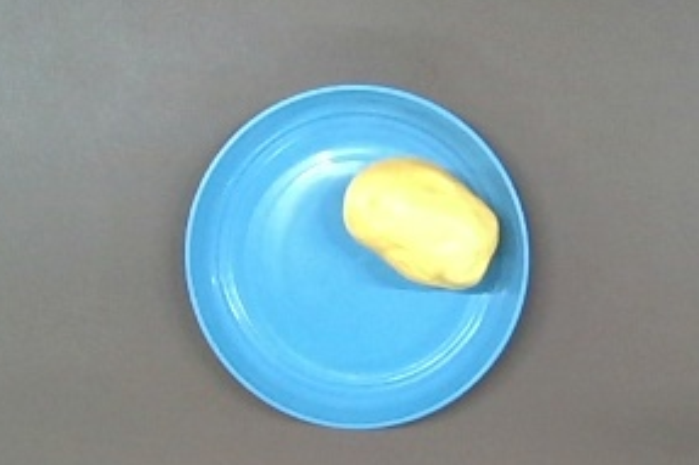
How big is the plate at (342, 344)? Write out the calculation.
Real size: about 20.0 cm
Opposite edges: (356, 86), (356, 427)
Size in the image = 427 - 86 = 341 px
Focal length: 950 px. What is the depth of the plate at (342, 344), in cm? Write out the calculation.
Distance = focal length * real size / size in the image = 950 * 20.0 / 341 = 55.7 cm
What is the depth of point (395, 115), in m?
0.55
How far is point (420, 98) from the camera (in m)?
0.53
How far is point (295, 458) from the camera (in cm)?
59.0
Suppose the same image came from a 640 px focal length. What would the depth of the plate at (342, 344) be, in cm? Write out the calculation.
Distance = focal length * real size / size in the image = 640 * 20.0 / 341 = 37.5 cm
